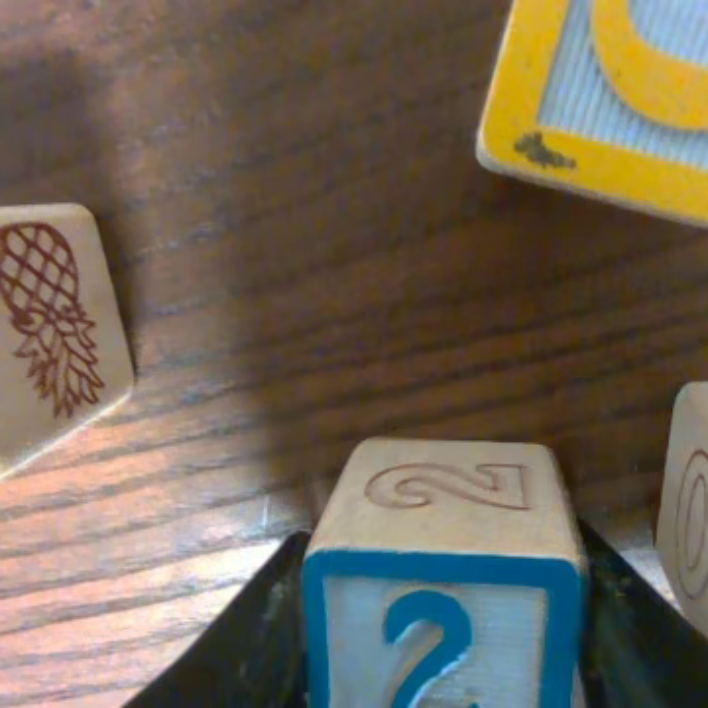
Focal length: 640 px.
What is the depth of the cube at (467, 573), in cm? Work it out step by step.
Actual size ~ 3.2 cm
Endpoints: (303, 573), (587, 573)
Size in the image = 587 - 303 = 284 px
Distance from the camera = focal length * actual size / size in the image = 640 * 3.2 / 284 = 7.2 cm
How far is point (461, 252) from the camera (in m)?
0.09
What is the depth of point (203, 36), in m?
0.09
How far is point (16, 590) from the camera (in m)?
0.11
